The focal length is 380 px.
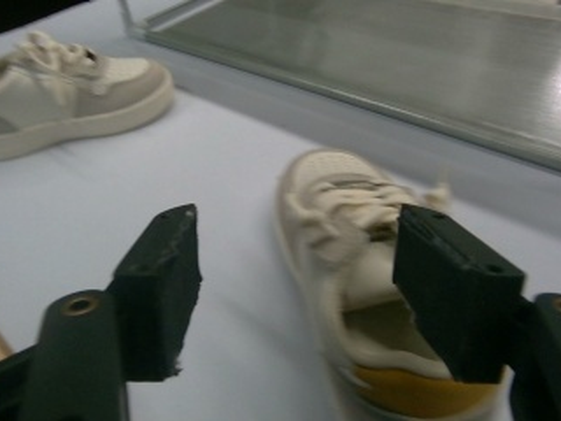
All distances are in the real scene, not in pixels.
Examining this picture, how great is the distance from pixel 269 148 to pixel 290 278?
114 mm

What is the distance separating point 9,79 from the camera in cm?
25.4

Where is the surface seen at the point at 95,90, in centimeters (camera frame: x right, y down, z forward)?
(-13.9, -9.0, 27.9)

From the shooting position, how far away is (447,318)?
0.078 metres

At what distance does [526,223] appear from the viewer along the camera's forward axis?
226 millimetres

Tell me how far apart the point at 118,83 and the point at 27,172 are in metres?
0.098

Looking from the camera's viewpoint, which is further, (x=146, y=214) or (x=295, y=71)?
(x=295, y=71)

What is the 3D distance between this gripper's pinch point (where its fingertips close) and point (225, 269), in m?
0.111

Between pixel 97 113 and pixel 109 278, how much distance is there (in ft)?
0.470

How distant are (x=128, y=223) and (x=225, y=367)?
116mm

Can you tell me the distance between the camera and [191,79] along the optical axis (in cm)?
36.1

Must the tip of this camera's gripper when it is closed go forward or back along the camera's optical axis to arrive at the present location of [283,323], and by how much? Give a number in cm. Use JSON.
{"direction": "forward", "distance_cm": 7.9}

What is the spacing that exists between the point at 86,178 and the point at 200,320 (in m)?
0.151

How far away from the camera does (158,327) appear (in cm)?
6.8

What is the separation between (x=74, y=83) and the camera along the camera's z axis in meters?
0.272

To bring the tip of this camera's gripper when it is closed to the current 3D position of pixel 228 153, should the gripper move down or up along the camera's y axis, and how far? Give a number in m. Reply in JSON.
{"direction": "up", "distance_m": 0.049}

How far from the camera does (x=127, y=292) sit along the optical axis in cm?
6.7

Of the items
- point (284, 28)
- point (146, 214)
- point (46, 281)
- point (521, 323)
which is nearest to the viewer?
point (521, 323)

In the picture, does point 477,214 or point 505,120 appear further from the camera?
point 505,120

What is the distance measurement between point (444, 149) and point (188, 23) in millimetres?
339

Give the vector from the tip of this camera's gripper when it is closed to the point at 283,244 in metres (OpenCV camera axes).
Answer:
(-0.003, 0.013, 0.102)

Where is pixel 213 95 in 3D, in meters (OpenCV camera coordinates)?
(-0.061, -0.103, 0.339)

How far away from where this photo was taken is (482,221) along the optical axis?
229 mm

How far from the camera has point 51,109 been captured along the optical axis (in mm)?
274

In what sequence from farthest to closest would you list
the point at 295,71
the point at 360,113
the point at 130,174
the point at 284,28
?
1. the point at 284,28
2. the point at 295,71
3. the point at 360,113
4. the point at 130,174

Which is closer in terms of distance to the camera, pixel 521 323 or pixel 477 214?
pixel 521 323

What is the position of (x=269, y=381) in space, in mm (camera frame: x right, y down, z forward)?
(-5, 78, 173)
